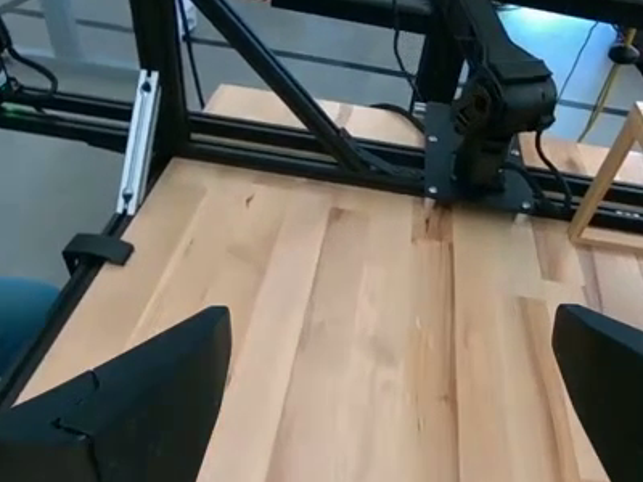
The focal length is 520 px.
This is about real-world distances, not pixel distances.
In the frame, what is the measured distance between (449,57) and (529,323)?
0.578 meters

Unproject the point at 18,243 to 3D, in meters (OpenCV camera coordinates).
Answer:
(-0.897, 0.007, 1.584)

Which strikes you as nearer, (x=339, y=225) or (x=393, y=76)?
(x=339, y=225)

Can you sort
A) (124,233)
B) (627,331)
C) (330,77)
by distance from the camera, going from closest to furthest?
(627,331) < (124,233) < (330,77)

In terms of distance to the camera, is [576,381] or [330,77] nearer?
[576,381]

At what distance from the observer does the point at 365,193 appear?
1.971 feet

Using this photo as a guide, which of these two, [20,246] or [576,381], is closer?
[576,381]

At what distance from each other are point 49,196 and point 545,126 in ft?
5.401

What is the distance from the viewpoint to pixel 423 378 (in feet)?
1.422

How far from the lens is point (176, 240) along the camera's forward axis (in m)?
0.525

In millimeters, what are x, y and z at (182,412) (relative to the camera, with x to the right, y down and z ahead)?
(-22, 27, 84)

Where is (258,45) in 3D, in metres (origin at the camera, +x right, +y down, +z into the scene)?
(-0.062, -0.193, 0.514)

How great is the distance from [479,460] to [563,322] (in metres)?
0.329

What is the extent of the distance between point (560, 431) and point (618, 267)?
8.91 inches

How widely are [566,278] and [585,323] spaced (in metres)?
0.482

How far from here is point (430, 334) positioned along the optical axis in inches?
18.28

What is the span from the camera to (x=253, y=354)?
43.9 cm

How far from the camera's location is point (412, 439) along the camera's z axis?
0.395m

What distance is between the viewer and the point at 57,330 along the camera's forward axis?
442 mm

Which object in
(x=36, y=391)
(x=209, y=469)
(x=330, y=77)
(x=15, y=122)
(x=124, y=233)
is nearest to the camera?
(x=209, y=469)

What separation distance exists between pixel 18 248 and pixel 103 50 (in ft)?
4.167

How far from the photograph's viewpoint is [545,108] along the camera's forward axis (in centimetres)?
51.7

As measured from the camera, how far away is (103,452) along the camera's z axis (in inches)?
2.50
